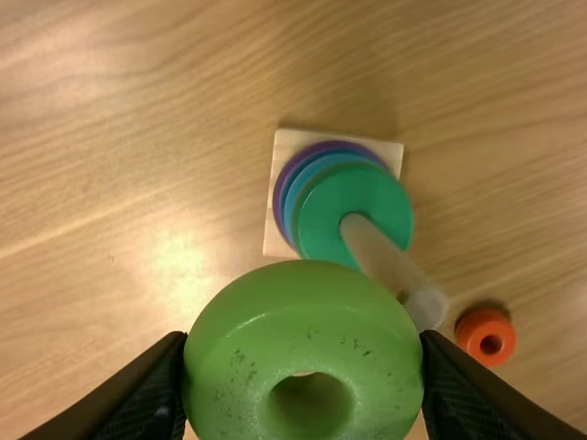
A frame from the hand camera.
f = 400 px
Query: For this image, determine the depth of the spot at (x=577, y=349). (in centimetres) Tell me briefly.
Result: The spot at (x=577, y=349) appears at a camera distance of 31.6 centimetres.
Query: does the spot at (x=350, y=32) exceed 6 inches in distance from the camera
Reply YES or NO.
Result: YES.
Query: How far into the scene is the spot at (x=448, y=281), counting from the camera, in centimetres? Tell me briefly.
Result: The spot at (x=448, y=281) appears at a camera distance of 29.7 centimetres.
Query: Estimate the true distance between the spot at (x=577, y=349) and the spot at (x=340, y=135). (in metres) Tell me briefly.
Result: Going straight from the spot at (x=577, y=349) to the spot at (x=340, y=135) covers 0.263 metres.
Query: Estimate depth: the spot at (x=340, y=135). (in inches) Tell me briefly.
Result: Relative to the camera, the spot at (x=340, y=135) sits at a depth of 10.5 inches.
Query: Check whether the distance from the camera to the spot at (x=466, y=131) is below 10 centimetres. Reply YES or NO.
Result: NO.
